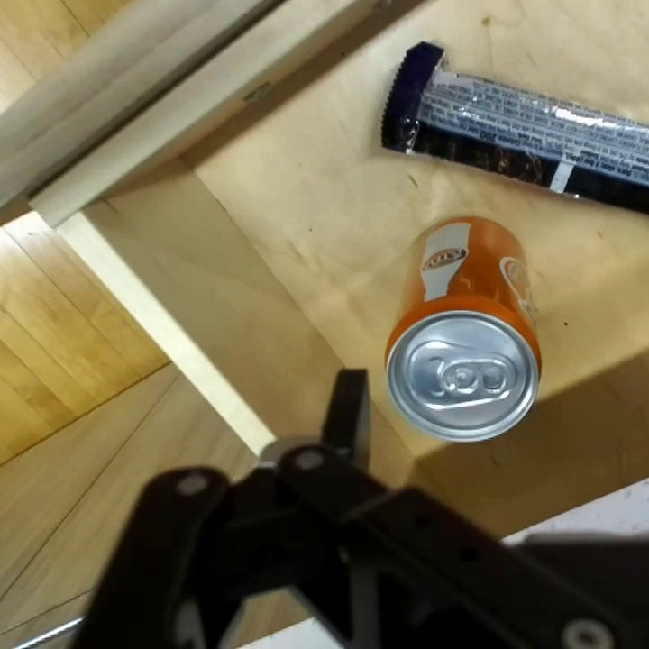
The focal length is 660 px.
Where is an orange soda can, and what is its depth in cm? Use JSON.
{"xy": [463, 354], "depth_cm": 22.5}
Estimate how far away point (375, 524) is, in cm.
9.2
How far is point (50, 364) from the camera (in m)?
1.220
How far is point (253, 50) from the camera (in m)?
0.194
